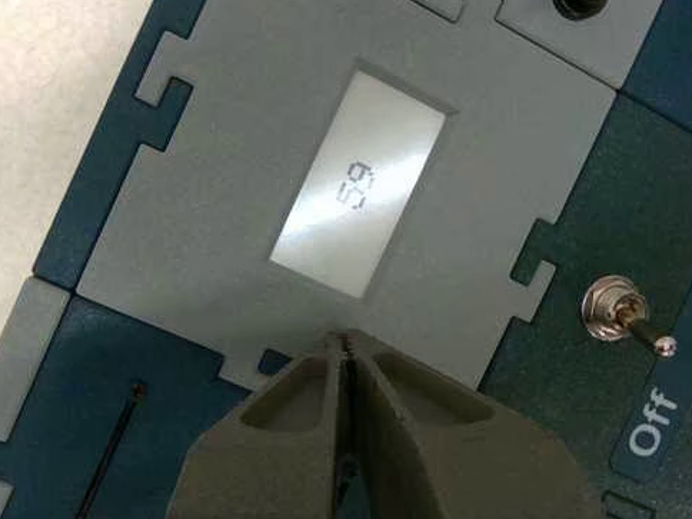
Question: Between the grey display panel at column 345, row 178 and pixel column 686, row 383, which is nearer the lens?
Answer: The grey display panel at column 345, row 178

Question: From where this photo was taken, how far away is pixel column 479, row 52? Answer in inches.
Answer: 5.8 in

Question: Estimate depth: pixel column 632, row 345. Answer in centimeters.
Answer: 16.7 cm

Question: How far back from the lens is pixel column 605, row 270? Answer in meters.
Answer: 0.163 m

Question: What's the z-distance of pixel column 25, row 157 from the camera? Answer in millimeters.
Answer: 128 mm

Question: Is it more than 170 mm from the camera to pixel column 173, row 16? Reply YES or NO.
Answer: NO

